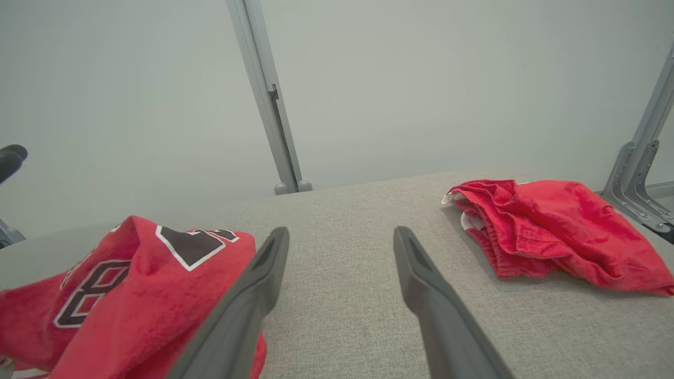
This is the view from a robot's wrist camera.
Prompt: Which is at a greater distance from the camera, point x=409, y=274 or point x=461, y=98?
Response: point x=461, y=98

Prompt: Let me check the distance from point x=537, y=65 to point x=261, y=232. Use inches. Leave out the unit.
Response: 29.3

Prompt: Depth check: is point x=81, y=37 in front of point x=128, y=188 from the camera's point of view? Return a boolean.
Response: True

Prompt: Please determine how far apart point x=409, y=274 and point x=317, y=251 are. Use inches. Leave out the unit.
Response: 8.4

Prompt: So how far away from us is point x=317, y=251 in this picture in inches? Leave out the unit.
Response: 11.5

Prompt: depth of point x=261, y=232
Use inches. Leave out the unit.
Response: 13.5

